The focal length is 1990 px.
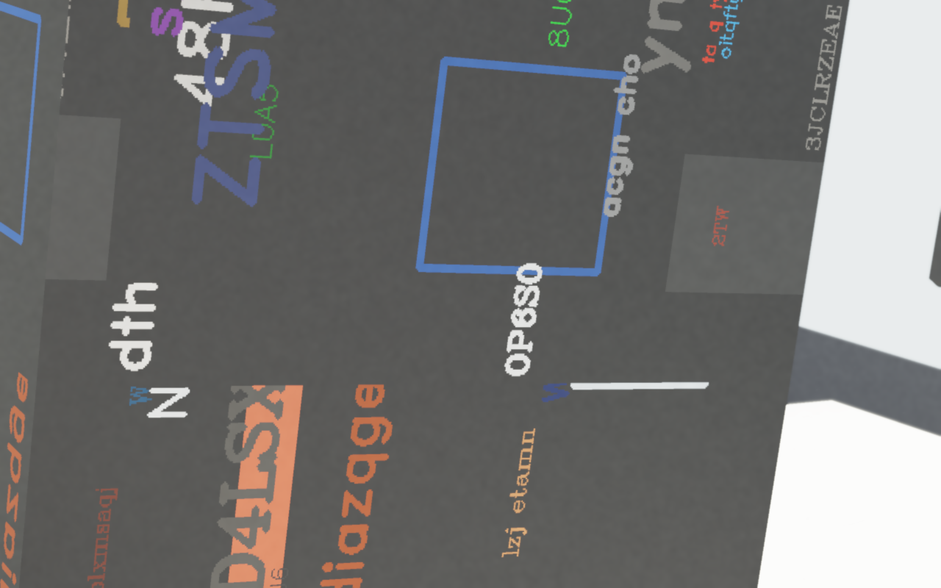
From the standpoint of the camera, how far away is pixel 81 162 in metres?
0.336

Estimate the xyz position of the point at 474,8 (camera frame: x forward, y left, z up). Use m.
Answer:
(0.366, -0.001, 0.052)

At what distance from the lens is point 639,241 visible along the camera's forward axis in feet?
1.297

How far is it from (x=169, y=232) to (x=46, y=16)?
42mm

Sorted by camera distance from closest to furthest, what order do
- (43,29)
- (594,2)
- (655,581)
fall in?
(43,29)
(594,2)
(655,581)

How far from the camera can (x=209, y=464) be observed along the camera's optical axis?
36.0cm

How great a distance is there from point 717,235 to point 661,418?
0.128 feet

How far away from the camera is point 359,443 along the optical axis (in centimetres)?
37.4

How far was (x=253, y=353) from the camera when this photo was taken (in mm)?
360

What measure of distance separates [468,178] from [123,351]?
73mm

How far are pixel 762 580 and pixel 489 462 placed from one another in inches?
7.66

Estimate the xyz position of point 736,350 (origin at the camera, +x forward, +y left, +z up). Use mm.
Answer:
(413, -55, -12)

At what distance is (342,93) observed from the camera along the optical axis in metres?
0.357

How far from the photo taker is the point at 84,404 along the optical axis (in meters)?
0.346

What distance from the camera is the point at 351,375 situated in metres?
0.370

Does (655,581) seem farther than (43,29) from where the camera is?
Yes

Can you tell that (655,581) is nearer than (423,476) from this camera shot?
No

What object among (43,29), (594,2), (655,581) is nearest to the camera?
(43,29)

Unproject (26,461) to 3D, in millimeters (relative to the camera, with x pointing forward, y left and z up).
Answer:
(345, 77, -29)

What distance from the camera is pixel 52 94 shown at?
336mm

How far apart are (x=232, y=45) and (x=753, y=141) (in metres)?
0.115

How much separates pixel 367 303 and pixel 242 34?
56 millimetres
